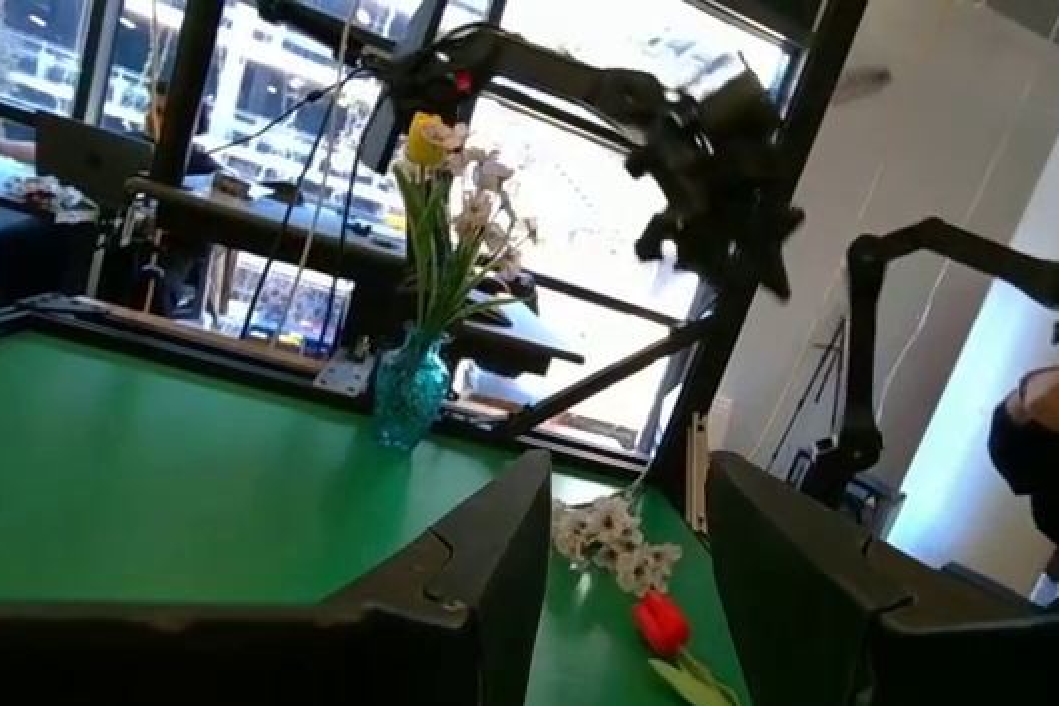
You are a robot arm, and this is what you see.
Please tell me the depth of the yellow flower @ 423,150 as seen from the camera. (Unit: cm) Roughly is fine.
I'd estimate 66 cm.

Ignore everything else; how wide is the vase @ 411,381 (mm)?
About 79 mm, judging by the image.

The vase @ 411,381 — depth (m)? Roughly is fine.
The camera is 0.71 m from the vase @ 411,381.

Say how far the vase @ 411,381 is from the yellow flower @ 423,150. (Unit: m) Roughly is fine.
Roughly 0.25 m.

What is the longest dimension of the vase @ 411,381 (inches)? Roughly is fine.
It's about 5 in long.

